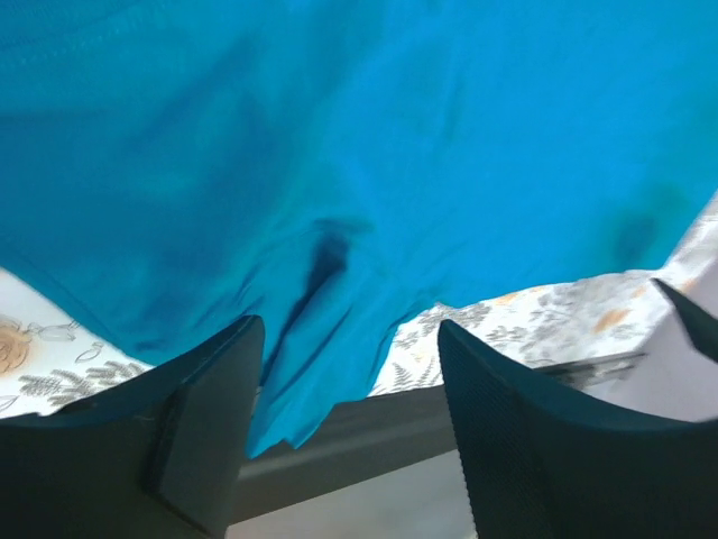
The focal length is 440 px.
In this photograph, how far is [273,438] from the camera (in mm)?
259

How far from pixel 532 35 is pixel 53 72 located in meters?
0.191

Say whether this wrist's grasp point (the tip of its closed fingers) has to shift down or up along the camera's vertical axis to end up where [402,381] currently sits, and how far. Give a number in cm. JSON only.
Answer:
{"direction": "down", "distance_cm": 6.4}

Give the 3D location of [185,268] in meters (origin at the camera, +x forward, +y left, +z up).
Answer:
(0.172, 0.065, 0.002)

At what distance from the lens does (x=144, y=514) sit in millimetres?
69

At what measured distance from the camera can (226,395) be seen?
109 mm

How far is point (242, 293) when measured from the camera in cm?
19.3

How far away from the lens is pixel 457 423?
0.390 ft

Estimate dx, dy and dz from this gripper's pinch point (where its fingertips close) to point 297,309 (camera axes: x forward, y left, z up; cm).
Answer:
(7.5, 2.5, 0.0)

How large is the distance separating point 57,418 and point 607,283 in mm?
498

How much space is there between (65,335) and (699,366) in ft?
2.733

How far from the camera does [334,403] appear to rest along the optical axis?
29.0 cm

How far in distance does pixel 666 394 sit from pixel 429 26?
0.784 metres

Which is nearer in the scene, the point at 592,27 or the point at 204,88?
the point at 204,88

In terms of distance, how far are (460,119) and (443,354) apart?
0.404 feet

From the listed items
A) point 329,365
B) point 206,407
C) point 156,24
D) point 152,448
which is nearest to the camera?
point 152,448

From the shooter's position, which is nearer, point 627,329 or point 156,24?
point 156,24

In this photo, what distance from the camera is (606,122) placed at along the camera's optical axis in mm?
274

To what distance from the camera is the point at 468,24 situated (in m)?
0.177

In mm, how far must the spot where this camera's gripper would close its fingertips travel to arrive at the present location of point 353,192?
70

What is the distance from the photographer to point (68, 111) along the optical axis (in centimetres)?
12.6

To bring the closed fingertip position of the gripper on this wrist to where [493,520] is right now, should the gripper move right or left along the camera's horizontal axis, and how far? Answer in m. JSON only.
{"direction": "right", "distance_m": 0.030}

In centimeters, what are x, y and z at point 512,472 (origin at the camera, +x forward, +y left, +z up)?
(7.8, -2.9, -3.6)

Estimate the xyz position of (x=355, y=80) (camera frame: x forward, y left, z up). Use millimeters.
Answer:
(159, -2, 70)

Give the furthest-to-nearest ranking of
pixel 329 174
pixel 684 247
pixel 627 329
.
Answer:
1. pixel 627 329
2. pixel 684 247
3. pixel 329 174

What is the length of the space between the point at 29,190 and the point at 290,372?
147 millimetres

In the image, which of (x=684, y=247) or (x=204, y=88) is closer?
(x=204, y=88)
